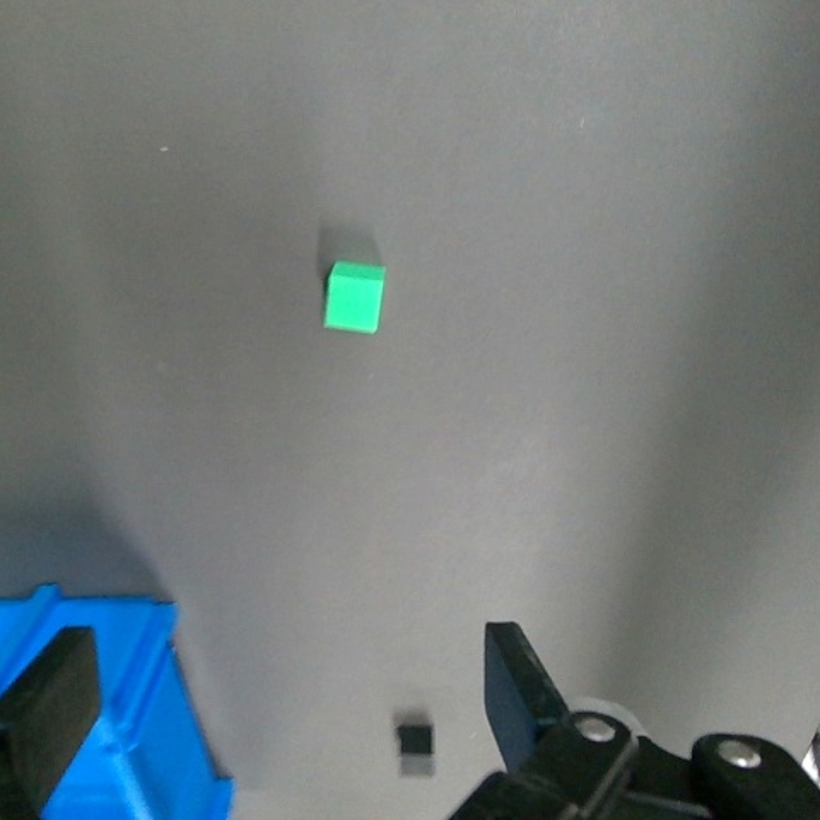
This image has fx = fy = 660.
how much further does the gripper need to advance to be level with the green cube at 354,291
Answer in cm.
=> 28.3 centimeters
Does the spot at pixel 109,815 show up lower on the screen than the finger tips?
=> yes
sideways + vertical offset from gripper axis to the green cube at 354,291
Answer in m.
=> right 0.023 meters and up 0.121 meters
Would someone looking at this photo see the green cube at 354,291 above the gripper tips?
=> yes
